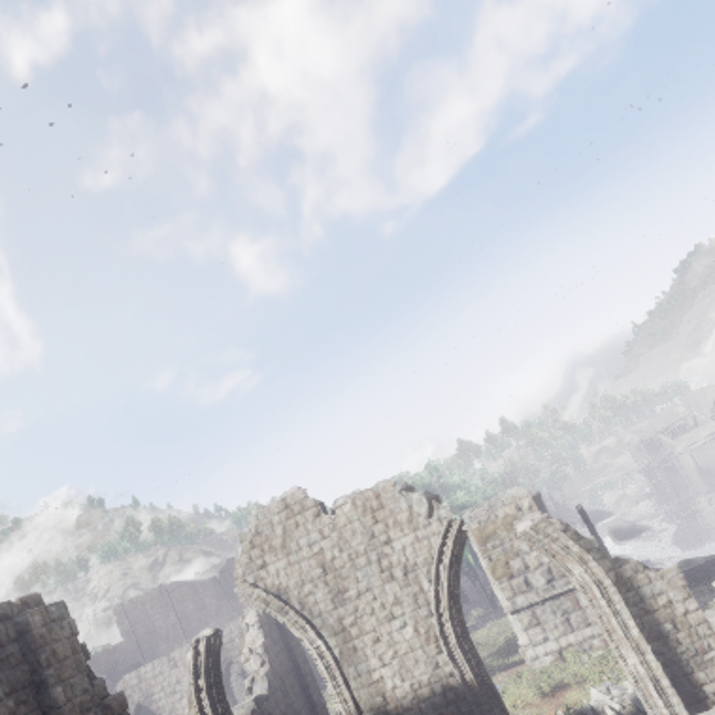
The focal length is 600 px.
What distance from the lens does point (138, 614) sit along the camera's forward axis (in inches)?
2136

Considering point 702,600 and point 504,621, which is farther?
point 504,621

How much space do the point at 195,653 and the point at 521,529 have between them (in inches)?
317

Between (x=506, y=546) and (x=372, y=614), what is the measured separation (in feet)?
36.6

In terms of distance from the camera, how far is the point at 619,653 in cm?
1251

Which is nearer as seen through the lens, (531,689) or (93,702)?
(93,702)

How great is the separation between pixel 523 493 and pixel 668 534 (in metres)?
39.8

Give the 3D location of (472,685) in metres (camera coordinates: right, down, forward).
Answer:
(2.39, 7.04, 12.36)

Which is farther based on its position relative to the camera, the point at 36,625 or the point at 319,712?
the point at 319,712

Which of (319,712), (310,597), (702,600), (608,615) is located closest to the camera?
(608,615)

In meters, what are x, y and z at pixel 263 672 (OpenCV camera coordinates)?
(-3.21, 10.88, 18.94)

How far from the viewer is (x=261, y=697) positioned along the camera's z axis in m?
17.8

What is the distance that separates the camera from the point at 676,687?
1208 centimetres

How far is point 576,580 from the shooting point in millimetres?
12954

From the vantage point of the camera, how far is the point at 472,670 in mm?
12491

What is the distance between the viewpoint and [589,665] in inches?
748

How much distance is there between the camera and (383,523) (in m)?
13.5

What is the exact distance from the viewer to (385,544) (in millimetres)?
13423

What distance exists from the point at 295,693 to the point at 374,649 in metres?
10.1

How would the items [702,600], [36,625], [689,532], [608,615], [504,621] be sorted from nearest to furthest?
[36,625], [608,615], [702,600], [504,621], [689,532]

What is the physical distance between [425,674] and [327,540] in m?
3.57

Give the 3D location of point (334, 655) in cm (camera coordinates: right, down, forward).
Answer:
(-53, 685, 1289)

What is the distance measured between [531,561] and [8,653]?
18.5 m
